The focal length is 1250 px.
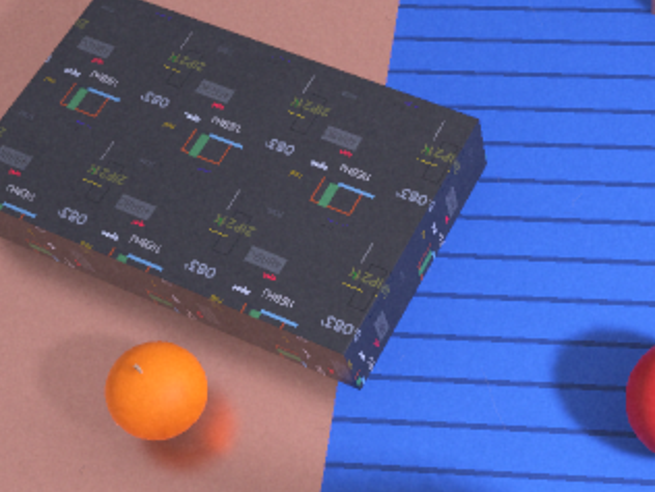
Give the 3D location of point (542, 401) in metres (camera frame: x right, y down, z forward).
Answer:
(0.139, 0.101, 0.804)

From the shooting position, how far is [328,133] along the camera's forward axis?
0.87m

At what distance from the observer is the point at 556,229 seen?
2.834ft

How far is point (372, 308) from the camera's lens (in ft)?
2.62

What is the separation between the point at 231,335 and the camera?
2.869ft

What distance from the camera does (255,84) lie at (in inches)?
35.56

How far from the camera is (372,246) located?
819 mm

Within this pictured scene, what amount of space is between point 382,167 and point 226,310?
0.14 m

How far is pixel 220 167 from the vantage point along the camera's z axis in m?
0.87

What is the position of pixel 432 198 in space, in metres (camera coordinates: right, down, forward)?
(0.069, -0.032, 0.828)

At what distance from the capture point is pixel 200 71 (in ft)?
3.01

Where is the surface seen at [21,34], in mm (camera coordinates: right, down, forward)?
(-240, -167, 1050)

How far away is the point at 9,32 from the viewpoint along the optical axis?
3.455ft
